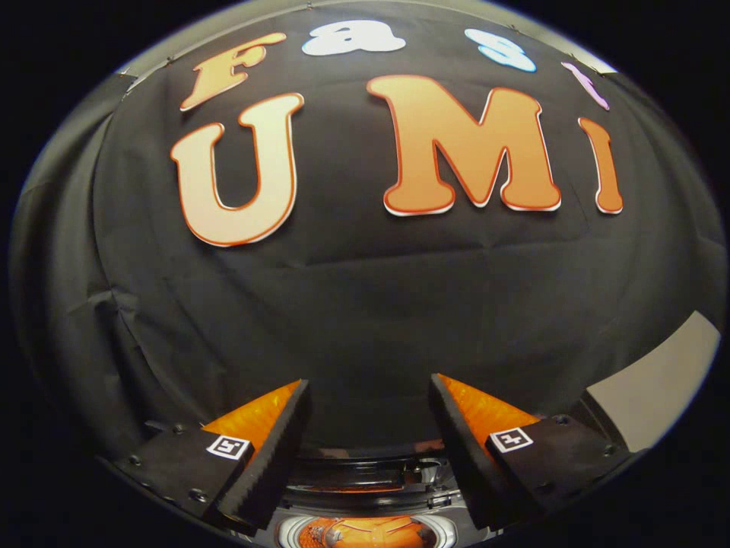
If I drew a straight line from the spot at pixel column 533, row 301 to the spot at pixel column 405, row 202, how long would it be? Answer in metres. Round it.
Answer: Around 0.36 meters.
Depth estimate for the spot at pixel column 307, row 231, please. Answer in metres. Round it.
Answer: Roughly 0.43 meters from the viewpoint.
Out of the spot at pixel column 389, row 330 and the spot at pixel column 405, row 202, which is closer in?
Answer: The spot at pixel column 405, row 202 sits closer.
Checking: how far is the spot at pixel column 533, row 301 from my camera right now? Answer in metres. Round it.
Answer: Approximately 0.45 meters.
Is distance camera to the spot at pixel column 398, row 196 smaller than 0.2 meters? Write 1 for yes and 0 for no.
Answer: 0
Estimate how far from the lens the spot at pixel column 426, row 272 is. Answer in metres. Round it.
Answer: It's about 0.44 meters away.
For the log: distance between the spot at pixel column 553, row 286 and the spot at pixel column 307, row 231? Answer in metres. Round it.
Answer: About 0.53 meters.
What distance separates the spot at pixel column 553, row 286 from the camera? Answer in metres. Round it.
Answer: The depth is 0.44 meters.
